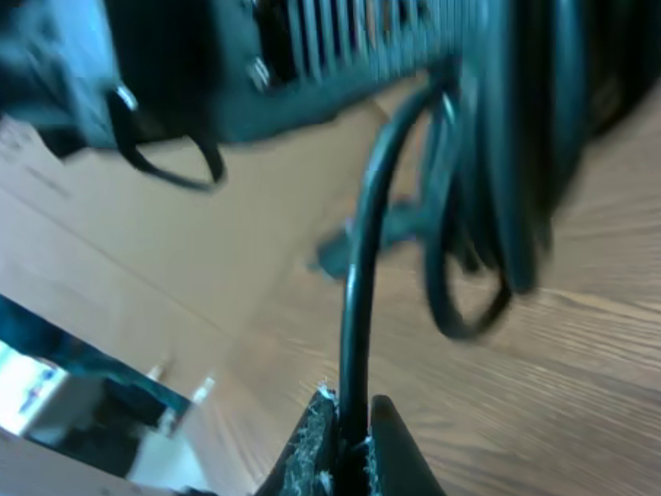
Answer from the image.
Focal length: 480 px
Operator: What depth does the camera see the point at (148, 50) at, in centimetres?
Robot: 12.9 centimetres
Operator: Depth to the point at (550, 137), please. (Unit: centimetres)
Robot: 9.0 centimetres
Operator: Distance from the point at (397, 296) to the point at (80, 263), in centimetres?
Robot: 58.0 centimetres
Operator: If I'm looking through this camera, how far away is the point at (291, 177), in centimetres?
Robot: 104.3 centimetres
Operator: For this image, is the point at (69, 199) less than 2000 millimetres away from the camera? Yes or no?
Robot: yes
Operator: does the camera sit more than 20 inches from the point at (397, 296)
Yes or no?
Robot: yes
